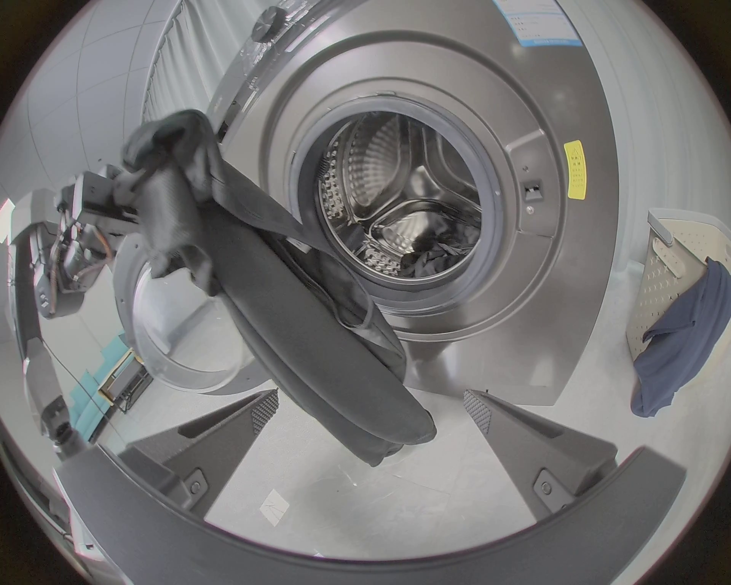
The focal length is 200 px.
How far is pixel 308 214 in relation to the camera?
340mm

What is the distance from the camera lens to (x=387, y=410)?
227mm

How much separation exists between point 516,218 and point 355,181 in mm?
490

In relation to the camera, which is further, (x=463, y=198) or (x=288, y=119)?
(x=463, y=198)

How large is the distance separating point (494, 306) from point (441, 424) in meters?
0.327

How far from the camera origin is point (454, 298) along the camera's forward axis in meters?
0.273

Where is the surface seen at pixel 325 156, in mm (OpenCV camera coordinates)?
(-67, -226, 286)

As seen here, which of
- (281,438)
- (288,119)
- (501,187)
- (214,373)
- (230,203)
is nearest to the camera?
(230,203)

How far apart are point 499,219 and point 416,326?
238mm

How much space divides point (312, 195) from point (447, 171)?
1.030ft

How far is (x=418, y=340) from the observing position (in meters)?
0.367

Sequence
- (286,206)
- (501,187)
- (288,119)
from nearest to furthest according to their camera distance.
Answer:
(501,187) → (288,119) → (286,206)

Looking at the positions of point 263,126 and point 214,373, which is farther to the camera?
point 214,373

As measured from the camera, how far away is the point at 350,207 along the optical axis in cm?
60.2

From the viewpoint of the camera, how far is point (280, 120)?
0.723ft

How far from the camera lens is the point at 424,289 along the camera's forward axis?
14.55 inches

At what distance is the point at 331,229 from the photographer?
1.324 feet

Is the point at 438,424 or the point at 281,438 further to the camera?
the point at 281,438

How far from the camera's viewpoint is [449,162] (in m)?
0.386

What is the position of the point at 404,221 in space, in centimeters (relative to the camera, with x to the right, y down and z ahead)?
(11.6, -21.6, 57.3)

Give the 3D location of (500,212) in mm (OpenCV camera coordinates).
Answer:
(142, -84, 175)

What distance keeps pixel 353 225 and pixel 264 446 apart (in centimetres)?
78.6

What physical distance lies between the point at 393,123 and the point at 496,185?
15.40 inches
